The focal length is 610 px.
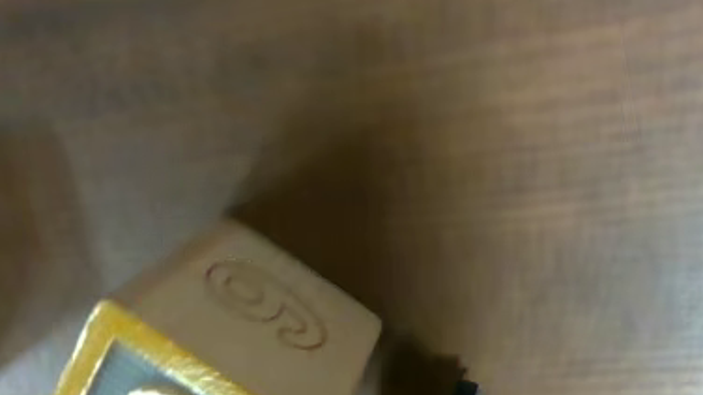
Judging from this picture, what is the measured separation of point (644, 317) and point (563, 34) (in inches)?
1.62

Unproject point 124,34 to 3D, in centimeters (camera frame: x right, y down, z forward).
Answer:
(-3.3, -2.4, 9.1)

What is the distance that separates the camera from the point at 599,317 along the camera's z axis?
3.38 inches

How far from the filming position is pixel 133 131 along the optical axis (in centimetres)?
9.5

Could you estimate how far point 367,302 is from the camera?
9.4cm

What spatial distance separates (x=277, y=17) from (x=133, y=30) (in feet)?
0.07

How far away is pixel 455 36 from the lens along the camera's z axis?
8.0cm

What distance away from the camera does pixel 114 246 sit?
102 millimetres

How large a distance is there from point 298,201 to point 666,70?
0.174ft

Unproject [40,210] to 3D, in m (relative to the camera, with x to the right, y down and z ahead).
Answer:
(-0.052, 0.002, 0.103)

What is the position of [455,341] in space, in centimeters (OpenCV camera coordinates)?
(1.6, 2.2, 9.2)

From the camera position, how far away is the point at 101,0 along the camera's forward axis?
91 mm

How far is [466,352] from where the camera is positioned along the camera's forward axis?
9.2 centimetres

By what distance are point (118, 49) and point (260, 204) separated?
0.03 metres

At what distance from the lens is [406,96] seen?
8.4 centimetres

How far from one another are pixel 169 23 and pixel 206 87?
1.0cm

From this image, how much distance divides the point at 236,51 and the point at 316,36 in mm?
12

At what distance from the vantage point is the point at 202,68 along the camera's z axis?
0.09 metres
